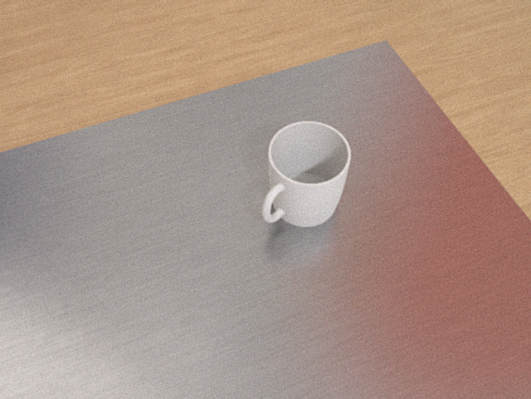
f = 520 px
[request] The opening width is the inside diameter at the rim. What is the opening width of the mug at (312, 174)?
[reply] About 8.9 cm
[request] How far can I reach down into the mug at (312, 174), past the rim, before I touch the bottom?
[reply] About 9.4 cm
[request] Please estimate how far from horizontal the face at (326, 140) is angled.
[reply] About 89°
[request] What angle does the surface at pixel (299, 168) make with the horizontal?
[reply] About 83°
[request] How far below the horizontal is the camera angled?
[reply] About 57°
